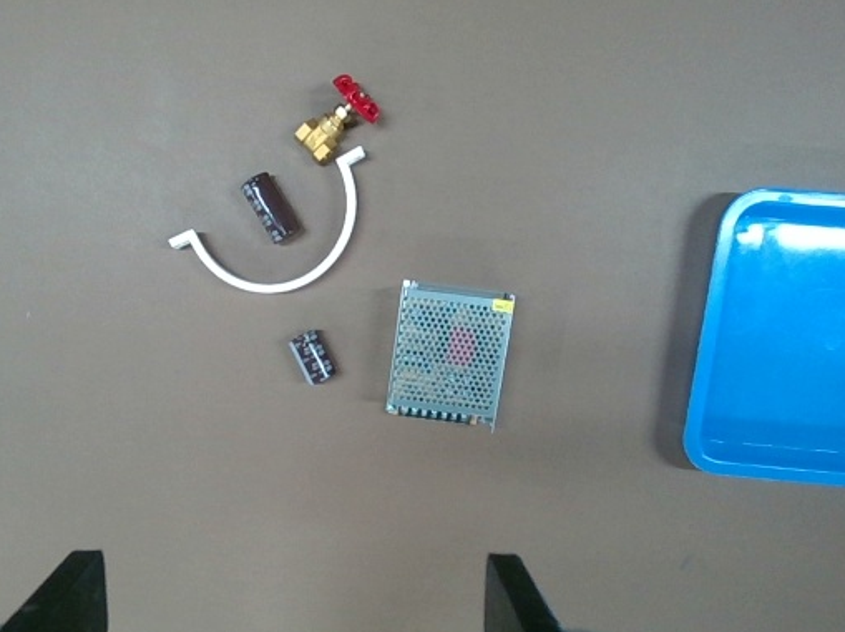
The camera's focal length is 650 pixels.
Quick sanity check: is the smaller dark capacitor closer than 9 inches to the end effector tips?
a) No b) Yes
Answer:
a
